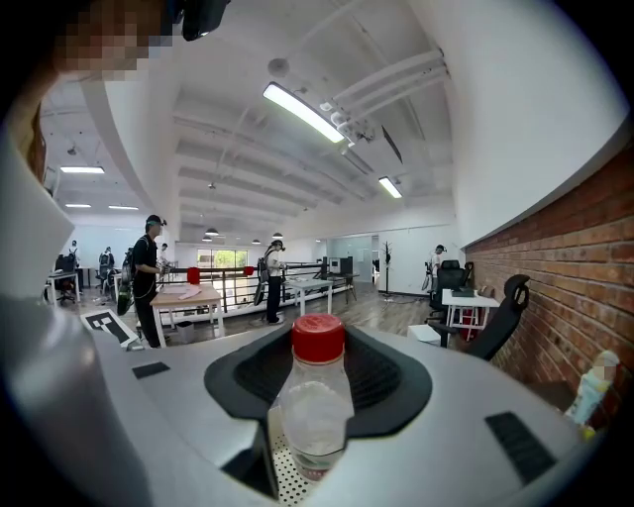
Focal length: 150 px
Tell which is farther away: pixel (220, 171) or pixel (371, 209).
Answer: pixel (371, 209)
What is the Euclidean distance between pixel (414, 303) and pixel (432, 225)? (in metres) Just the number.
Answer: 2.33
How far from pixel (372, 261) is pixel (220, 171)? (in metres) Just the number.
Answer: 5.74
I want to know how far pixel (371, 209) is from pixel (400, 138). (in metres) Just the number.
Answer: 3.19
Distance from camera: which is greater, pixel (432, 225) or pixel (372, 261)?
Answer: pixel (372, 261)
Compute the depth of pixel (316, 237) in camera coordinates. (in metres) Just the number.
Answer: 6.65
